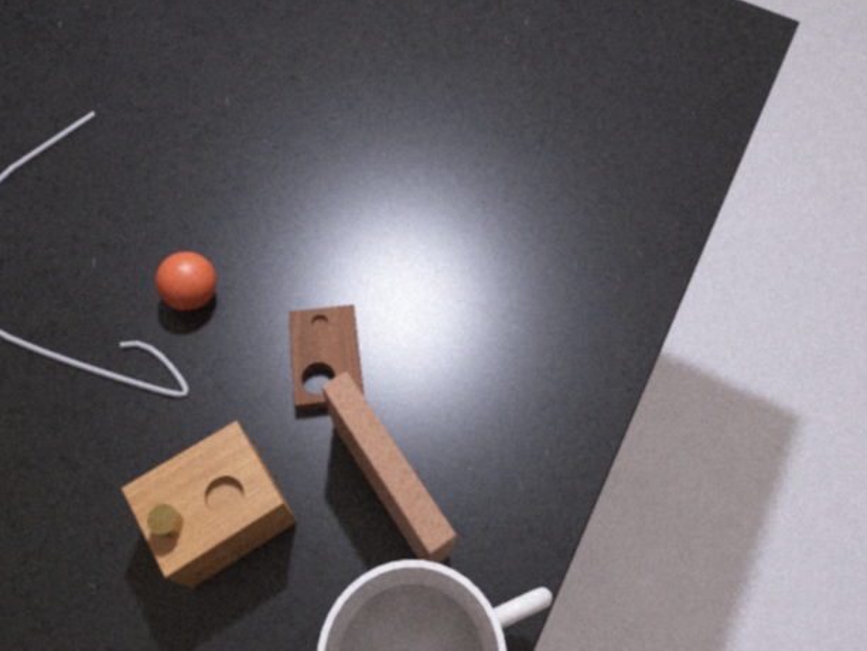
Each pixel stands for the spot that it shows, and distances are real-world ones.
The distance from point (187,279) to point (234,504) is 15.9 cm.
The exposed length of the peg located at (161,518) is 1.3 cm.
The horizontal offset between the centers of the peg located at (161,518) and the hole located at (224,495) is 3.2 cm.
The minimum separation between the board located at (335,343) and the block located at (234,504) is 3.6 cm.
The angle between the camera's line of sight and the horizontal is 66 degrees.
